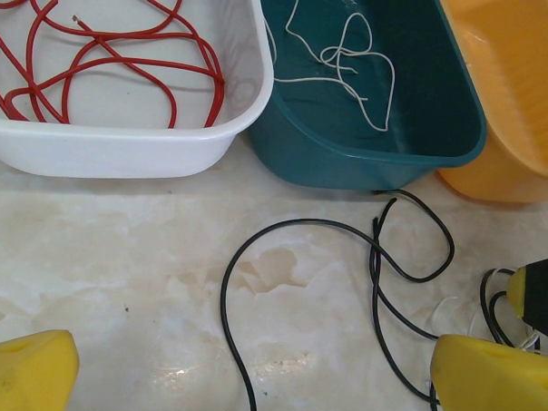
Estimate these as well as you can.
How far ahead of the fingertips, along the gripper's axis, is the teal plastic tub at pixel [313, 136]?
11.7 centimetres
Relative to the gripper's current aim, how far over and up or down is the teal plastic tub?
3.0 centimetres to the right, 3.0 centimetres up
